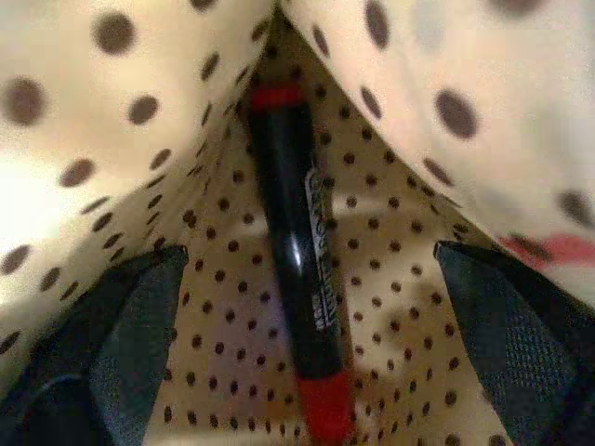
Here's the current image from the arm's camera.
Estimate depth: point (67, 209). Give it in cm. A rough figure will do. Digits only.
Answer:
6
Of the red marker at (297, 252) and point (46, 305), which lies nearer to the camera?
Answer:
point (46, 305)
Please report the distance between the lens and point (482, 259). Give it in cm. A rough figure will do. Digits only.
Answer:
8
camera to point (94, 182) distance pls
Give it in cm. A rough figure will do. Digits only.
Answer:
6
